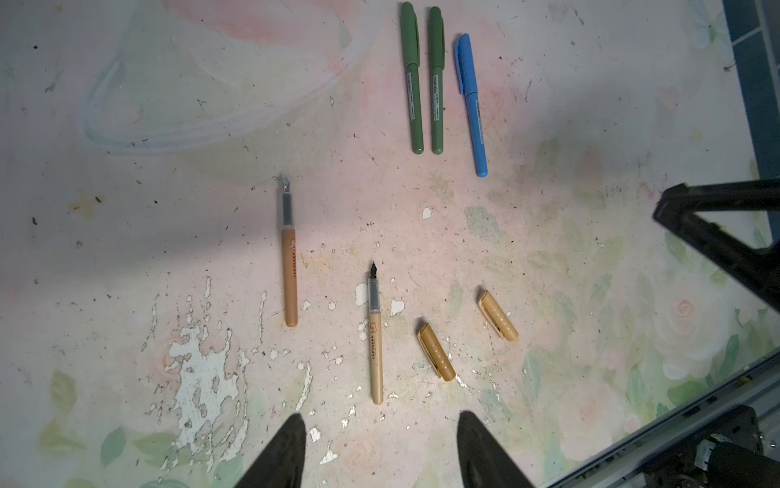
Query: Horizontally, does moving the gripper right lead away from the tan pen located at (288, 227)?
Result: Yes.
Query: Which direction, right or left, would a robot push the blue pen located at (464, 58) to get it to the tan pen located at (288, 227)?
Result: Left.
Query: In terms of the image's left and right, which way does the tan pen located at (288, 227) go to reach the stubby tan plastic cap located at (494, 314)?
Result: Right.
